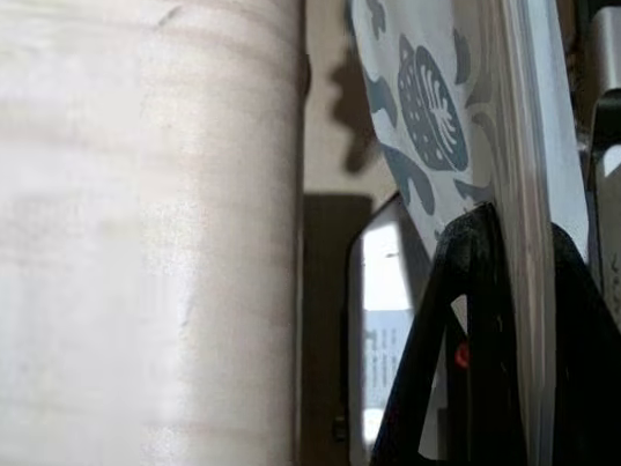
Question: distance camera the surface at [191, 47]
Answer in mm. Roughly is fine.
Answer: 285 mm.

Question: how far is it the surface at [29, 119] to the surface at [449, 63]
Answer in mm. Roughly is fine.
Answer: Close to 207 mm.

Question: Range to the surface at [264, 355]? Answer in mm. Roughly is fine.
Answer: About 270 mm.

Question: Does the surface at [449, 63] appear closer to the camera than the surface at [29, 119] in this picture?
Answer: yes

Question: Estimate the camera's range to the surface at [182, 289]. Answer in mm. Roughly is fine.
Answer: 265 mm or so.

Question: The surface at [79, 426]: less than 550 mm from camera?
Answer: yes

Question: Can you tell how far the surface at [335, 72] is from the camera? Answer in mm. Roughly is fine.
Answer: It's 1083 mm away.

